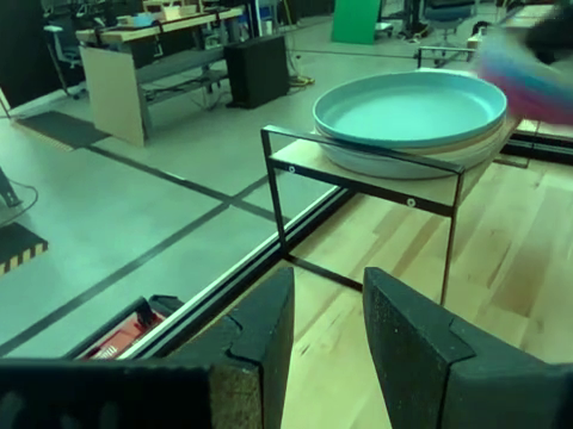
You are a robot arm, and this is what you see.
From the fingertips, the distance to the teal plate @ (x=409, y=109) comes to 35 cm.
